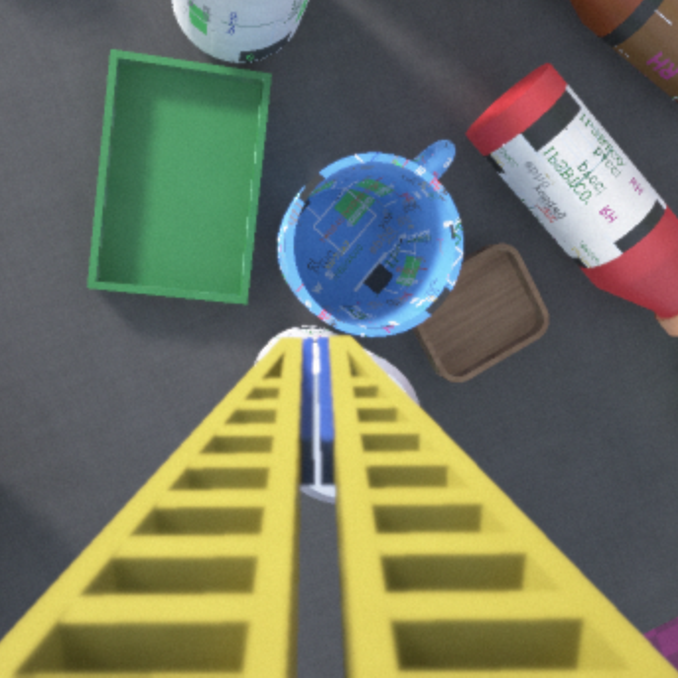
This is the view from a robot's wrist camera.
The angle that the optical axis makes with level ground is 77°.
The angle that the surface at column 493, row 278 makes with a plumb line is 90°.
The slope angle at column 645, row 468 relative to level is 0°.
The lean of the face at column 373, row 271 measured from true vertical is 90°.
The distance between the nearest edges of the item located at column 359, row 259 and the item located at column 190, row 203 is 0.5 in.
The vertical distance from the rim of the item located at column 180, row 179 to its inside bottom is 0.5 in.
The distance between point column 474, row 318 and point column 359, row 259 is 3.1 in.
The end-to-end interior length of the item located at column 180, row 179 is 4.7 in.
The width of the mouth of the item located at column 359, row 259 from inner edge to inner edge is 3.1 in.
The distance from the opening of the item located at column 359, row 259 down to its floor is 3.0 in.
